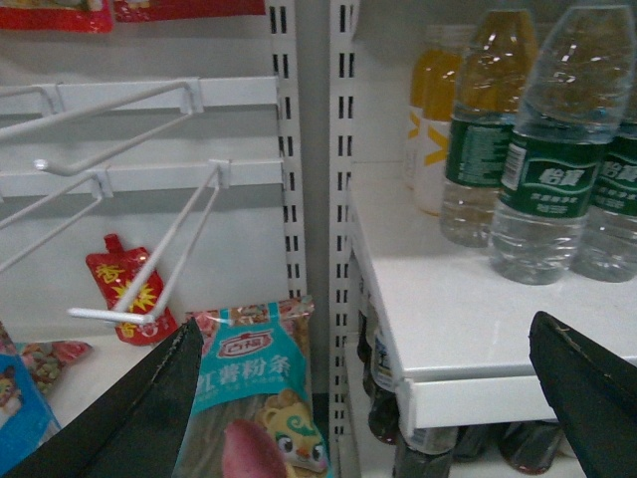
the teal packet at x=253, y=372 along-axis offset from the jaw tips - 27.2 cm.
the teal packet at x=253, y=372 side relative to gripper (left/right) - Left.
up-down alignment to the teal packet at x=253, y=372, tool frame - Down: 31.1 cm.
